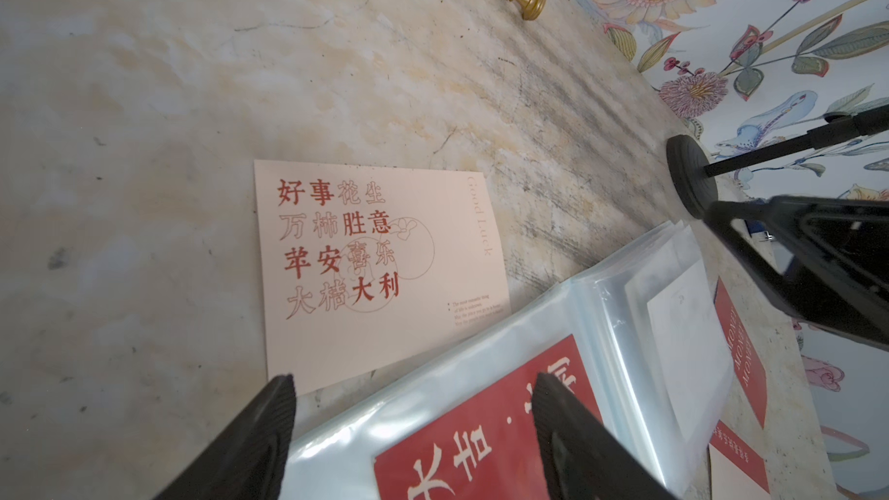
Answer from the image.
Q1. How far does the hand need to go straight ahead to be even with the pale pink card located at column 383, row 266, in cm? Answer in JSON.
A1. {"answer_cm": 7.2}

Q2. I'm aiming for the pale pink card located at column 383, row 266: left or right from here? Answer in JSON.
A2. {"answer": "left"}

